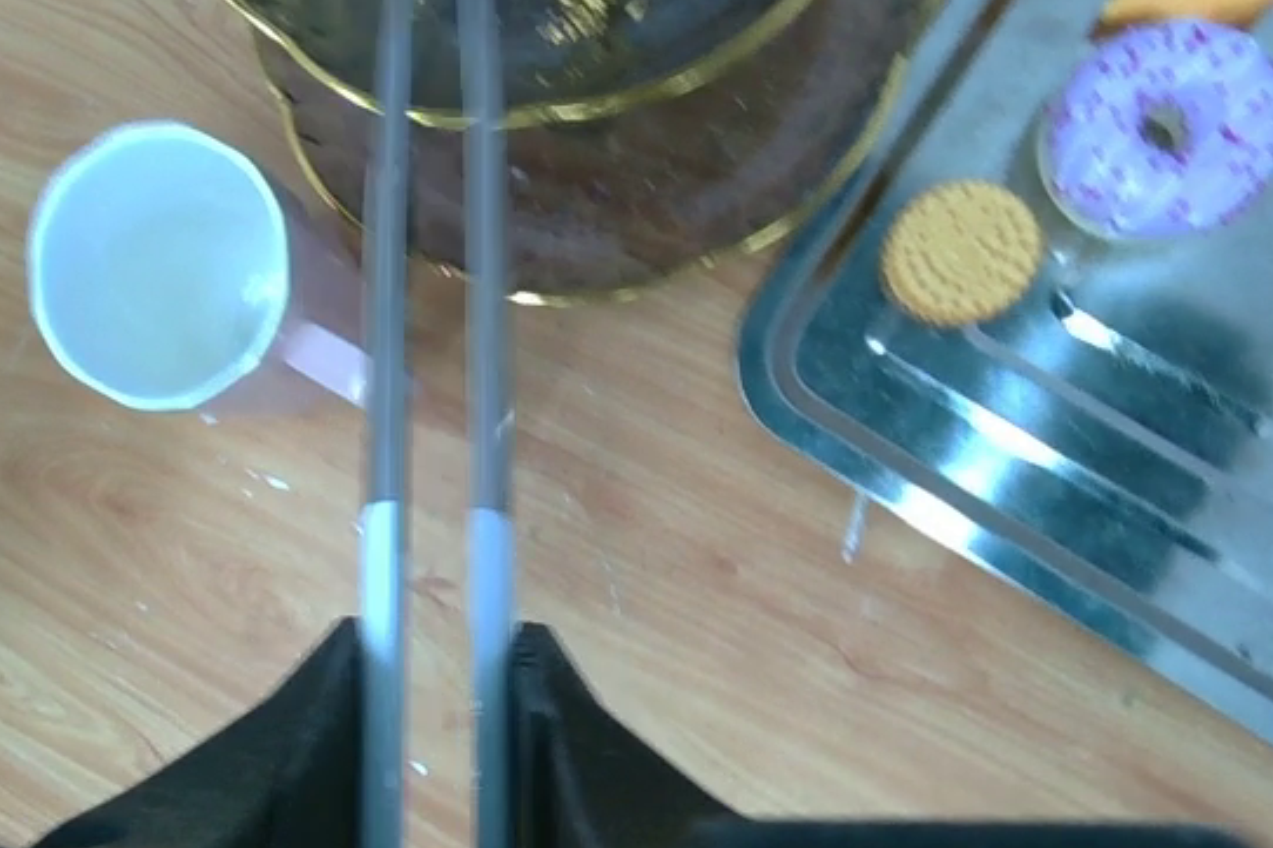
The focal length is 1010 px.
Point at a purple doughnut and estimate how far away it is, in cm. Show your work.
Pixel: (1173, 109)
Opposite edges: (1085, 61), (1248, 203)
Span in the image = √((1248 − 1085)² + (203 − 61)²) = 216 px
Physical span ≈ 6.6 cm
Depth = focal length × physical span ÷ span in the image = 1010 × 6.6 ÷ 216 = 30.9 cm
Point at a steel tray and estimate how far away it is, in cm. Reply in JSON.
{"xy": [1184, 445], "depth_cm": 33.8}
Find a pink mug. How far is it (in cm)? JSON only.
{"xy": [189, 276], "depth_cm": 34.0}
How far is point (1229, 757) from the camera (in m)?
0.337
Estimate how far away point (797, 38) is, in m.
0.353
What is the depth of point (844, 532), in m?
0.362
